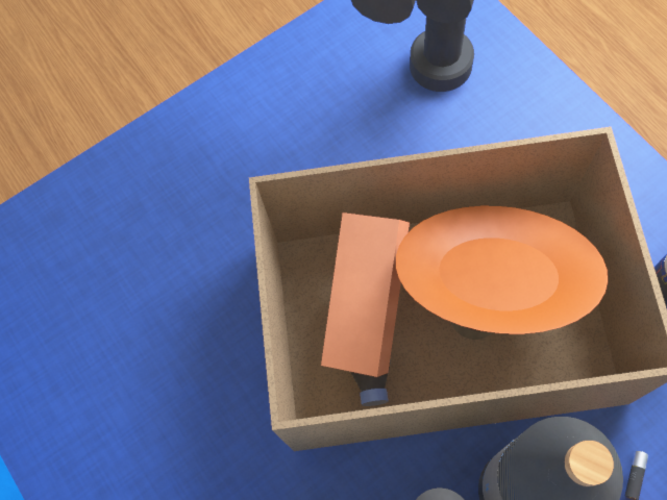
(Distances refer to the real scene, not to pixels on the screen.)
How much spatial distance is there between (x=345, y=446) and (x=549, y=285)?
29.0 centimetres

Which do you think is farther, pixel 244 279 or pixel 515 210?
pixel 244 279

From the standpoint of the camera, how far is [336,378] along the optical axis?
2.838 feet

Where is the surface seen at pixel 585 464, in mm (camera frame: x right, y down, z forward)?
(176, 150, 520)

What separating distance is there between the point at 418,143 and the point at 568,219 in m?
0.213

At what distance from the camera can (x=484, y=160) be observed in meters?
0.796

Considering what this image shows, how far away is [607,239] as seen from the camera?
81.3 centimetres

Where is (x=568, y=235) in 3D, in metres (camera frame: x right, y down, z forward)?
(0.250, -0.015, 0.791)

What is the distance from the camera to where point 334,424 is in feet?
2.292

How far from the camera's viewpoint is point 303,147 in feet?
3.223

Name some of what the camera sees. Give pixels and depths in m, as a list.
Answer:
- block [364, 295]: 0.785 m
- battery [636, 475]: 0.794 m
- plate [501, 270]: 0.765 m

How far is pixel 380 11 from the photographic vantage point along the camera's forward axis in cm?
74.4

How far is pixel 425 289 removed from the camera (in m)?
0.732

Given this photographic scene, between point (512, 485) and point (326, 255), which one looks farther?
point (326, 255)

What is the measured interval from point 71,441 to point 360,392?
0.335m

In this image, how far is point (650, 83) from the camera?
167.0 centimetres

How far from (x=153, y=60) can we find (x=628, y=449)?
54.88 inches
